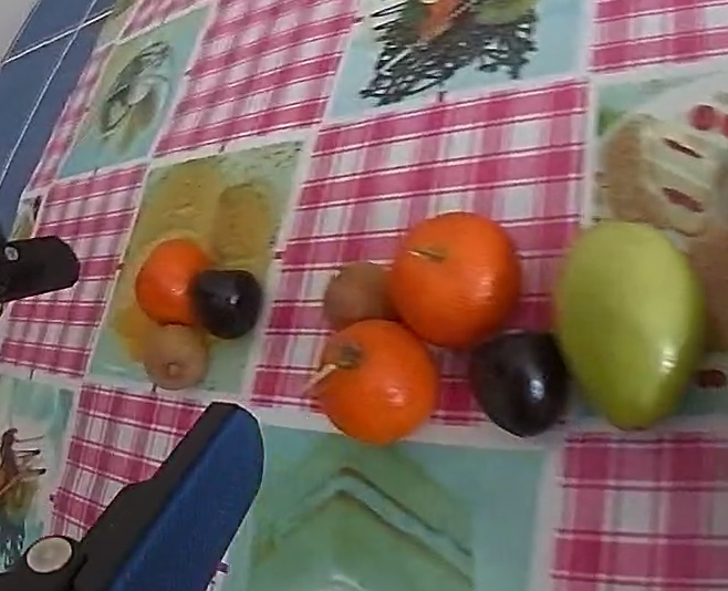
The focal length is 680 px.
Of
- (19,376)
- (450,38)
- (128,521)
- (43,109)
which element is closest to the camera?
(128,521)

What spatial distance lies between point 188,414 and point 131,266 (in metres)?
0.102

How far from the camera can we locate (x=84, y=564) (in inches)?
3.04

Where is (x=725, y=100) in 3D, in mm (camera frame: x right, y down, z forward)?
(113, -62, 187)

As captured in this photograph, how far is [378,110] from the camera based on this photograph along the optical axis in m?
0.276

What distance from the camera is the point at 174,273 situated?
269 millimetres

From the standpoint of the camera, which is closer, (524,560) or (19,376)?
(524,560)

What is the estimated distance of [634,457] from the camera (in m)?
0.168

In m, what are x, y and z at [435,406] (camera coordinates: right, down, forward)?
(0.021, 0.035, 0.209)

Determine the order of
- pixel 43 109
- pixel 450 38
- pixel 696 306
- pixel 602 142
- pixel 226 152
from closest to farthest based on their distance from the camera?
pixel 696 306 → pixel 602 142 → pixel 450 38 → pixel 226 152 → pixel 43 109

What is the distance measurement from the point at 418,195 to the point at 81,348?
8.09 inches

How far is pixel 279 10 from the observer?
1.159 feet

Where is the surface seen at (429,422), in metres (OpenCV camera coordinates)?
(0.019, 0.039, 0.208)

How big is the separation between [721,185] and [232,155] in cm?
22.4

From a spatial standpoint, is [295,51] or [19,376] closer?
[295,51]

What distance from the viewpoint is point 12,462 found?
1.122 feet

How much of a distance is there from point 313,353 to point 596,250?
0.117 m

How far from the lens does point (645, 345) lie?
148 millimetres

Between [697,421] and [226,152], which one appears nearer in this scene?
[697,421]

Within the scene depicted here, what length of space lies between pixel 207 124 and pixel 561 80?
19.6 cm

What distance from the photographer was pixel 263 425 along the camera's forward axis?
0.807ft

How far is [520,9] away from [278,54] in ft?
0.447

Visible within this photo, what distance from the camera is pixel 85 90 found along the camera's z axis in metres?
0.472
